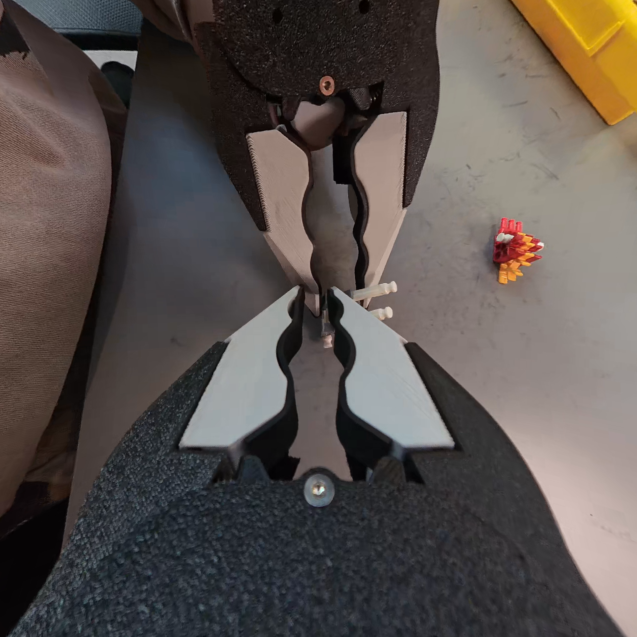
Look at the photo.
Is the rods at pixel (377, 288) more distant from the camera than 10 in? (yes/no)

No.

Judge whether the yellow bin at pixel (586, 51) lies more than 6 in away from the camera. (yes/no)

Yes.

How far is point (152, 394) from where the picture was taken in inches? No need to be exact. Leave out the unit.

7

Let me know how far beyond point (118, 450) point (365, 169) sits along the viewing direction. (Unit: inches) No need to be exact. Leave out the unit.

2

